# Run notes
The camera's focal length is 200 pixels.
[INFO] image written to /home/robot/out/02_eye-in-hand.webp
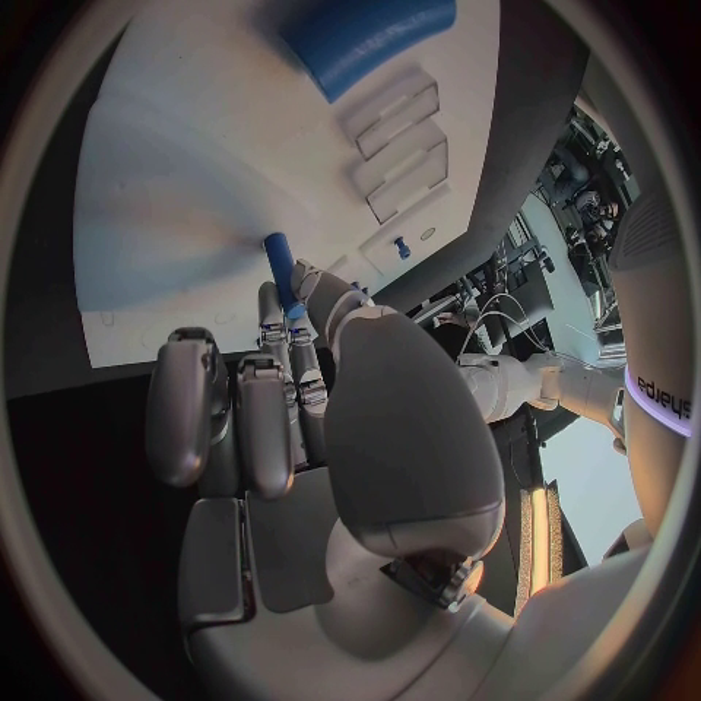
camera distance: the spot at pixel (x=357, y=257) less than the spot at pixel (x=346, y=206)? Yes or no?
No
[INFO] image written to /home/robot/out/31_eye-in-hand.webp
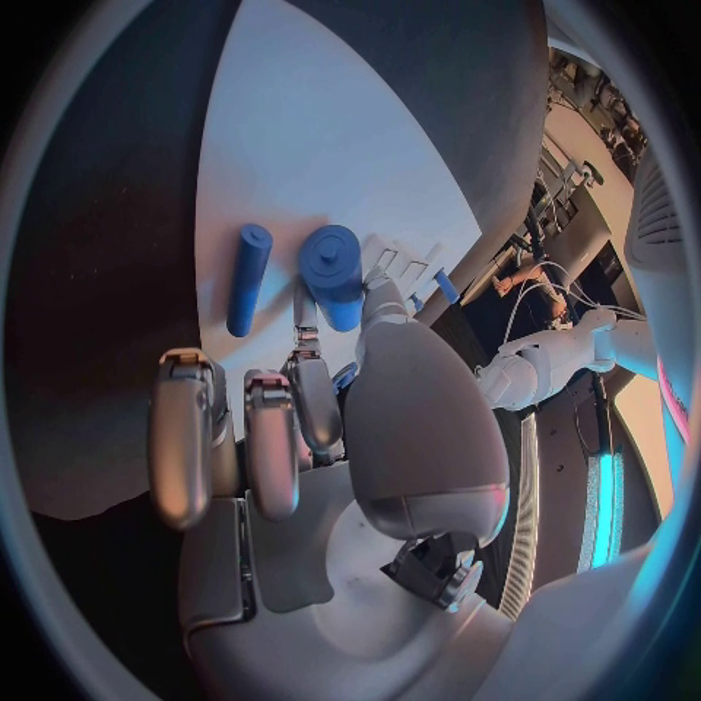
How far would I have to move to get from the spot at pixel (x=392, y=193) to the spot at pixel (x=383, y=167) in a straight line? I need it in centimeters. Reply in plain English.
Roughly 2.0 centimeters.
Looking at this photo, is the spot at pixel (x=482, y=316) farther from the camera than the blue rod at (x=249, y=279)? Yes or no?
Yes
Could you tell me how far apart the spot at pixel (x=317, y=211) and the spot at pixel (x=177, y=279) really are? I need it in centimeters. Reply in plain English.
~7.3 centimeters
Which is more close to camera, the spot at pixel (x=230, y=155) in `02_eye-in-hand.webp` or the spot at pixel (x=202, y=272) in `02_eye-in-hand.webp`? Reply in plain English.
Closer: the spot at pixel (x=230, y=155) in `02_eye-in-hand.webp`
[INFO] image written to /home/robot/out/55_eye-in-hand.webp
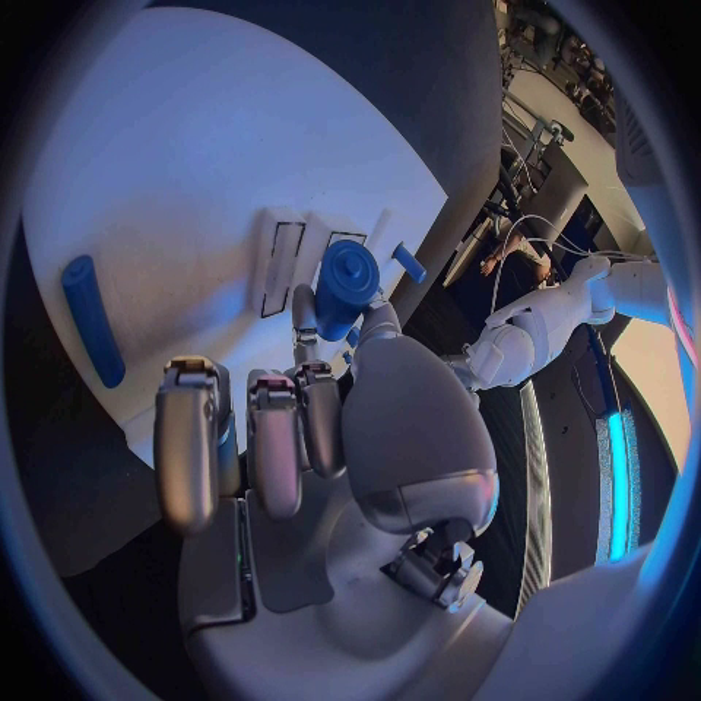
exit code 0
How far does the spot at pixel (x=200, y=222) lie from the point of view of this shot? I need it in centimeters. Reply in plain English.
The spot at pixel (x=200, y=222) sits about 6.6 centimeters away.
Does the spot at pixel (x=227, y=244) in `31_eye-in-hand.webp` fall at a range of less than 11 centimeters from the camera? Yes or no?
Yes
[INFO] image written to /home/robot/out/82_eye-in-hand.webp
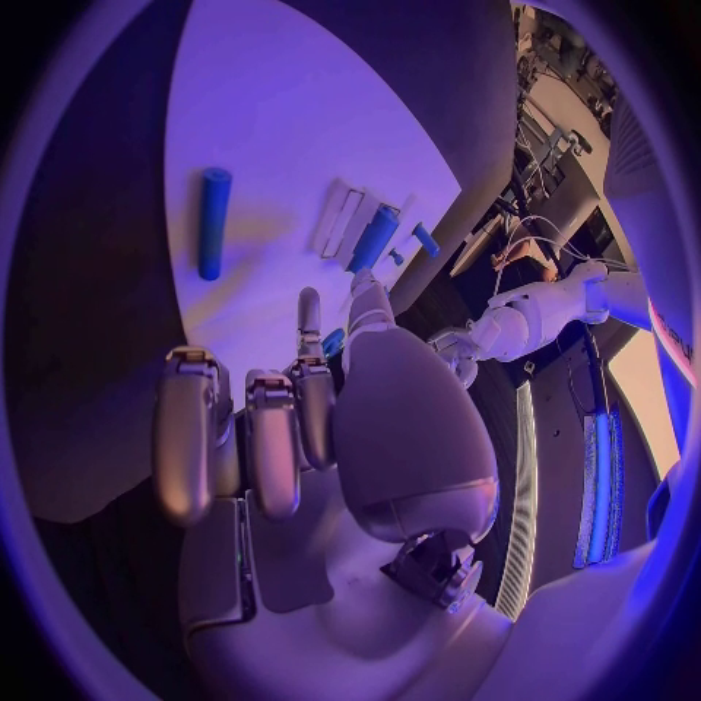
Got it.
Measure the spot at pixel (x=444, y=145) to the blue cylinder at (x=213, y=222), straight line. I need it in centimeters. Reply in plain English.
Best guess: 23.2 centimeters.
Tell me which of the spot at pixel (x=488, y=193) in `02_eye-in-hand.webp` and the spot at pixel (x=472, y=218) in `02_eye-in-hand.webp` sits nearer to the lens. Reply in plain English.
The spot at pixel (x=488, y=193) in `02_eye-in-hand.webp` is closer.
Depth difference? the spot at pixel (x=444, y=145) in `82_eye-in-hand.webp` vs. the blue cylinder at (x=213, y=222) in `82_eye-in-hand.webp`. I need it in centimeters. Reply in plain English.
by 8.0 centimeters
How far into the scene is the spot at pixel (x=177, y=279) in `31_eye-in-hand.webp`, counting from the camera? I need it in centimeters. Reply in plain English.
Its depth is about 6.7 centimeters.
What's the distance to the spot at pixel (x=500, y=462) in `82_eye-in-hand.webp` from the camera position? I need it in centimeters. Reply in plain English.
Approximately 142.8 centimeters.
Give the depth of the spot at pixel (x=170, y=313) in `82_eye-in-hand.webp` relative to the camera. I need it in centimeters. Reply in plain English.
I'd say 10.2 centimeters.
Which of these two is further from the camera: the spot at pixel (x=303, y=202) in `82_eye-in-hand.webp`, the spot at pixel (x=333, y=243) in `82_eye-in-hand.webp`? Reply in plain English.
The spot at pixel (x=333, y=243) in `82_eye-in-hand.webp` lies farther out.
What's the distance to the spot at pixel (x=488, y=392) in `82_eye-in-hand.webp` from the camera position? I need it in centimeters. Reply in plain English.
178.4 centimeters, roughly.
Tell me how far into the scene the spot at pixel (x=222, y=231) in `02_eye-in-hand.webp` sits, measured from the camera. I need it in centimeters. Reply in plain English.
Close to 10.2 centimeters.
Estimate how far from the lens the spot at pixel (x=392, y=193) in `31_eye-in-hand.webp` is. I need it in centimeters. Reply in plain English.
About 10.7 centimeters from the camera.
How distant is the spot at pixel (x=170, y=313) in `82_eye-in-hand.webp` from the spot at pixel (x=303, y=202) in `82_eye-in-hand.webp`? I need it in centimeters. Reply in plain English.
Close to 11.1 centimeters.
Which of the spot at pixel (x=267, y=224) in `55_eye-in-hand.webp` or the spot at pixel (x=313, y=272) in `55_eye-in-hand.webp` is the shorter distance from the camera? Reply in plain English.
The spot at pixel (x=267, y=224) in `55_eye-in-hand.webp`, by the look of it.
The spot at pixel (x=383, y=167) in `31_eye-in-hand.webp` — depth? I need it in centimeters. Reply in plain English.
It's about 8.8 centimeters away.
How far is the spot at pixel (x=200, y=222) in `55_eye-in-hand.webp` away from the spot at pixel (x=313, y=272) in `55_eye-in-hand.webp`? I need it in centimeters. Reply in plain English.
Roughly 7.2 centimeters in a straight line.
